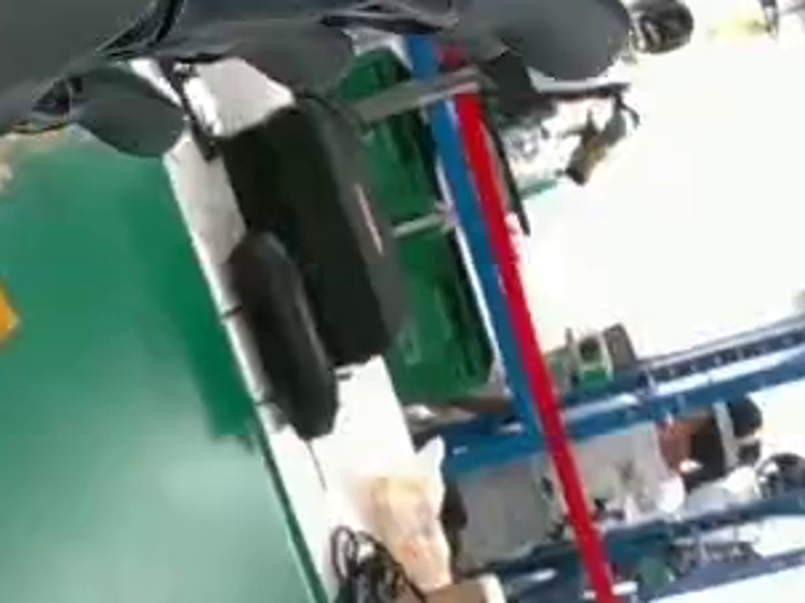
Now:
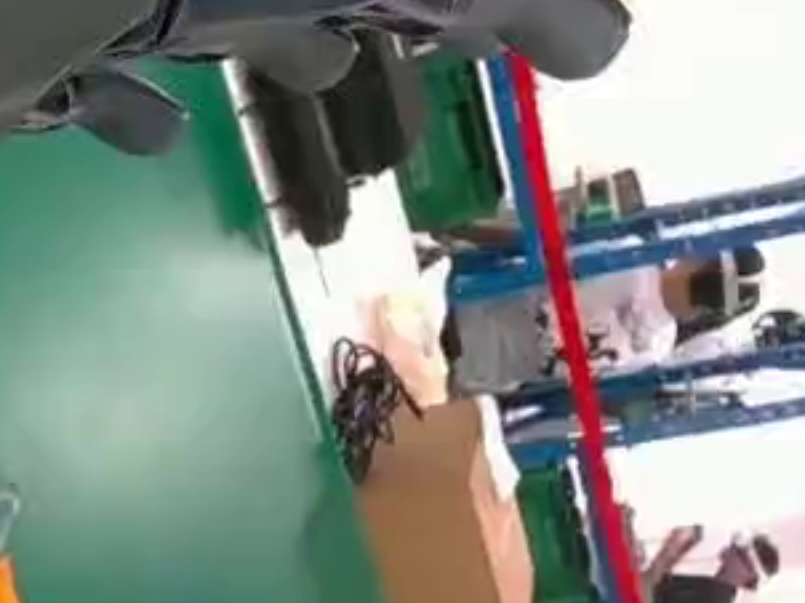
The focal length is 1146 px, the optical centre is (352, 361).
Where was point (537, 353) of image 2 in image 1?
[543, 519]
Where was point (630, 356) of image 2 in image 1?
[636, 515]
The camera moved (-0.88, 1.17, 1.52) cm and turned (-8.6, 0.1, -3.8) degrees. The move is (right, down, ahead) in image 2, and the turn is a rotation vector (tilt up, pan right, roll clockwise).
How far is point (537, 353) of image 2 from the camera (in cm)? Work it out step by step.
Match in image 1: (543, 519)
Lens distortion: small
Corrected for the turn = (543, 519) rotated by (8.6, -0.1, 3.8) degrees = (534, 358)
Shift in y = 358 − 353 = 5 px, too small to triangulate
Depth ≈ 279.0 cm
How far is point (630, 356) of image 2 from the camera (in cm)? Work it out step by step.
Match in image 1: (636, 515)
Lens distortion: small
Corrected for the turn = (636, 515) rotated by (8.6, -0.1, 3.8) degrees = (626, 360)
Shift in x = 626 − 630 = -4 px, too small to triangulate
Depth ≈ 288.0 cm
